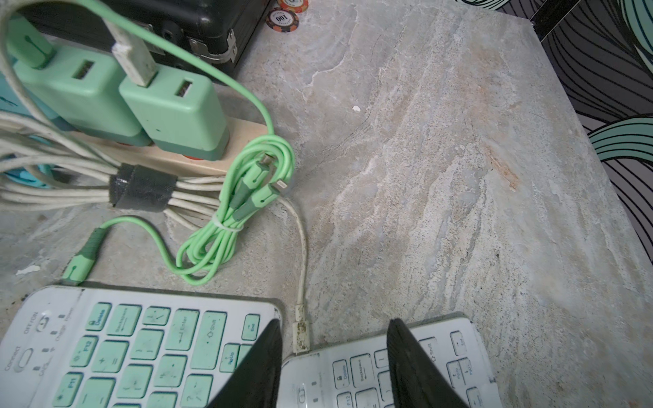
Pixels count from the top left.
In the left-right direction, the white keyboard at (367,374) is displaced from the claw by 2.3 centimeters to the right.
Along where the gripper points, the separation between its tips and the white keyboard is 2.7 centimeters.
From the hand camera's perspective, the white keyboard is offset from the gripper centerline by 7.8 centimeters down.
